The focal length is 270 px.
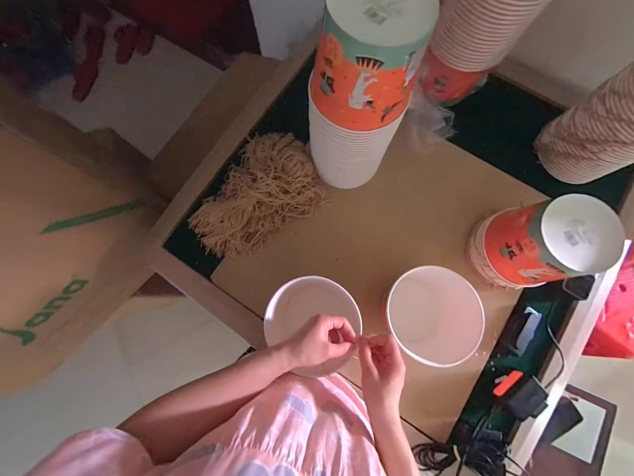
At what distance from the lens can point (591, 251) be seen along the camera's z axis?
0.428m

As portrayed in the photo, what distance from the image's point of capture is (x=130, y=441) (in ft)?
0.918

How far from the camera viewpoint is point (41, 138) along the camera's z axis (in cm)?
34.1

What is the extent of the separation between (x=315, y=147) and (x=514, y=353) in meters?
0.587

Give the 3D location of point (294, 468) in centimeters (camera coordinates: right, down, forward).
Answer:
(-2.2, 22.0, 25.7)

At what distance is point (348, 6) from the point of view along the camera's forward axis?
0.311 m

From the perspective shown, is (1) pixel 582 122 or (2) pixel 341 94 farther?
(1) pixel 582 122

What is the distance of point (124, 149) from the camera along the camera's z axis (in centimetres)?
55.9

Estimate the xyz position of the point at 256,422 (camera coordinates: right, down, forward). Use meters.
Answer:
(-0.066, 0.201, 0.292)

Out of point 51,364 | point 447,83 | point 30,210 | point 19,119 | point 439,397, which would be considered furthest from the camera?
point 51,364

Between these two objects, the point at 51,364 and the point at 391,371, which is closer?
the point at 391,371

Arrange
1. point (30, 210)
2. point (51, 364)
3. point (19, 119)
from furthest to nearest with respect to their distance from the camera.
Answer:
point (51, 364) → point (30, 210) → point (19, 119)

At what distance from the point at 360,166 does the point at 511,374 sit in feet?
1.696

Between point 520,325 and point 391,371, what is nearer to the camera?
point 391,371

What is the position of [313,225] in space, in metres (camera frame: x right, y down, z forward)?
(-0.009, -0.028, 0.630)

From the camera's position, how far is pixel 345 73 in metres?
0.335

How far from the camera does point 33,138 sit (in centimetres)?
33.0

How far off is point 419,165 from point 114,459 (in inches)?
28.17

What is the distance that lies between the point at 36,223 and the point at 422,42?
62.3 centimetres

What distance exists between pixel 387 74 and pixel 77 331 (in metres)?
0.991

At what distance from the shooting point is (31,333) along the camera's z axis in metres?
0.631

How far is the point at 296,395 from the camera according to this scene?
14.27 inches

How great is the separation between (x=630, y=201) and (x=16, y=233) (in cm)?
122.2
